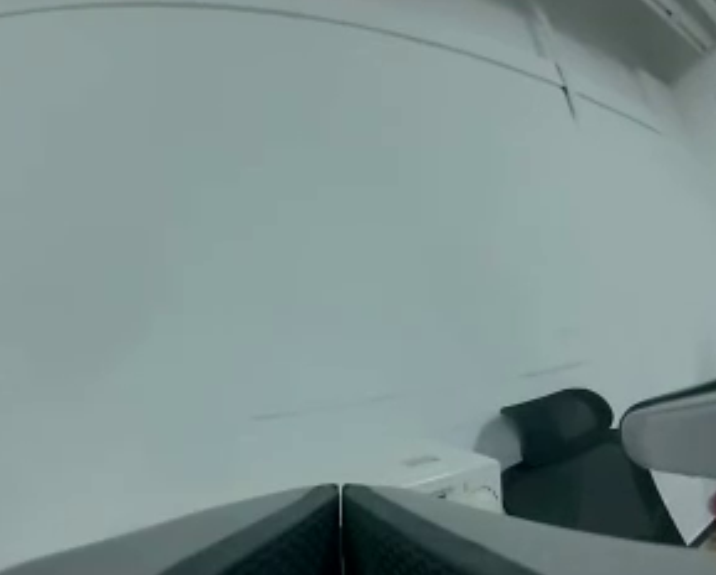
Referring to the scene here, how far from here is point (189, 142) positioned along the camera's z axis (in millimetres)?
785

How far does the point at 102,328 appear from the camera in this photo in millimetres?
646

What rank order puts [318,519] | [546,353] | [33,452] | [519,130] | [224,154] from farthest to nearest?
[519,130] → [546,353] → [224,154] → [33,452] → [318,519]

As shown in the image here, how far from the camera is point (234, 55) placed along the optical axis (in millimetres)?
871

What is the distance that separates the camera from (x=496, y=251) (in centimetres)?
104.4

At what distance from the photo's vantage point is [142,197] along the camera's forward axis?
2.374 ft

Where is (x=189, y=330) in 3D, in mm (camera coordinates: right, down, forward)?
(-340, 86, 709)

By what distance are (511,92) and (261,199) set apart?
1021 mm

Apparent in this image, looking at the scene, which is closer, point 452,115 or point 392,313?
point 392,313

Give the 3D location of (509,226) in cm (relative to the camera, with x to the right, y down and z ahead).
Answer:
(45.4, -18.4, 108.4)

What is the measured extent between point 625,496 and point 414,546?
1.11m

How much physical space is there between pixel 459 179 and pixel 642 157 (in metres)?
1.24

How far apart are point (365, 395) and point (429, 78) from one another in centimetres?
97.4

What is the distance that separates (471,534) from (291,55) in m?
1.12

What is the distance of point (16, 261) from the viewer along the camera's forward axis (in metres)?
0.60

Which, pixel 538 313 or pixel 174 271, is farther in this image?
pixel 538 313

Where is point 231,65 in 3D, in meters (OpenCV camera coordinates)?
(-0.319, -0.577, 0.863)

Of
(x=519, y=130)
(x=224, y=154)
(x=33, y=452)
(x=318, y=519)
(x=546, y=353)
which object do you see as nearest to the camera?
(x=318, y=519)

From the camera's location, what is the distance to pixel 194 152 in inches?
30.90

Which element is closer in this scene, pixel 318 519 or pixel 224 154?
pixel 318 519

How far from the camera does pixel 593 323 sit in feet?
3.77

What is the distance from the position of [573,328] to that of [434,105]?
82.0 centimetres

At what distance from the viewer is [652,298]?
52.48 inches
